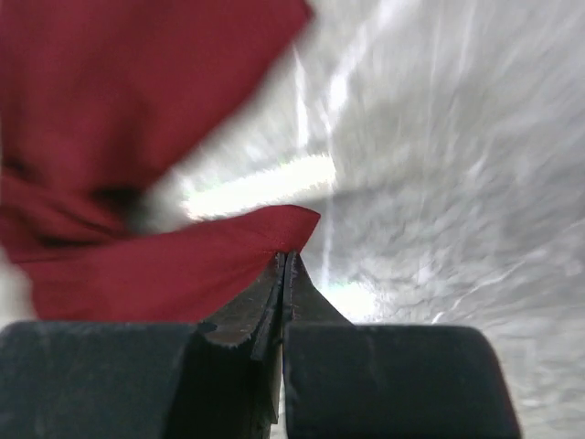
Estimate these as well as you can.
Give the range difference of point (x=41, y=158) relative to point (x=385, y=219).
Answer:
5.0 cm
Which is further into the scene, point (x=413, y=92) or point (x=228, y=208)?
Answer:
point (x=228, y=208)
Tell me which of point (x=458, y=113) and point (x=59, y=150) is more distant from the lens.
Answer:
point (x=59, y=150)
